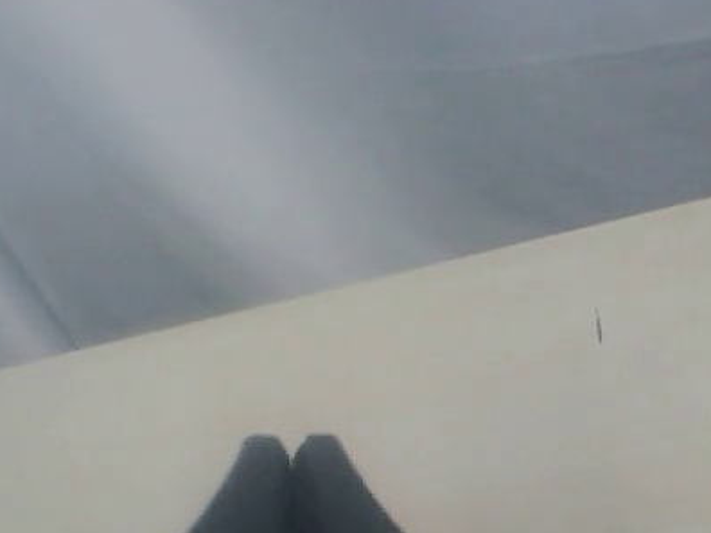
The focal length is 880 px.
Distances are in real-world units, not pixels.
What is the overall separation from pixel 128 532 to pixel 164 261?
0.339m

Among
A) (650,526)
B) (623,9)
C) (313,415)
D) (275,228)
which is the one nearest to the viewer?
(650,526)

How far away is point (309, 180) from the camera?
714mm

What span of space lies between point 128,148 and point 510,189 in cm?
31.0

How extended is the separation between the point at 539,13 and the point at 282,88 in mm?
191

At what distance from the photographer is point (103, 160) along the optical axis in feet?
2.259

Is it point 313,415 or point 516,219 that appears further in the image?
point 516,219

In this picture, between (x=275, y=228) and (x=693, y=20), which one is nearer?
(x=693, y=20)

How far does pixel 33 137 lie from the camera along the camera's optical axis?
67.3 cm

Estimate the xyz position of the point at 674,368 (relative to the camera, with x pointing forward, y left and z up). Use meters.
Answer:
(0.451, -0.157, -0.051)

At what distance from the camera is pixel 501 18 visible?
0.646m

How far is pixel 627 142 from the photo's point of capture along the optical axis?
715 mm

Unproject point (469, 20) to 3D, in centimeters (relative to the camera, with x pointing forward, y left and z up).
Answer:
(64.5, -8.1, 17.6)

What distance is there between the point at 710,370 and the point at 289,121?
1.189 ft

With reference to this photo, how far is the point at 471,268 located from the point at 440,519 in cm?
17.5

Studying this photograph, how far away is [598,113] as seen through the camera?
0.698 m

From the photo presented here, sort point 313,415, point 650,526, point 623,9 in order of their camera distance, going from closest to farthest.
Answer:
point 650,526 < point 313,415 < point 623,9

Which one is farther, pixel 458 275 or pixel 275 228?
pixel 275 228

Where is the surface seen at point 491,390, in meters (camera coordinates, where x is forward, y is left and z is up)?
(0.465, -0.070, -0.065)

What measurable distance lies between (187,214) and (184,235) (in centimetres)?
2.3

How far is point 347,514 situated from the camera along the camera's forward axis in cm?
9.2

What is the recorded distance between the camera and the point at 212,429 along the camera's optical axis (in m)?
0.489

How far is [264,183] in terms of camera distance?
71.3 centimetres
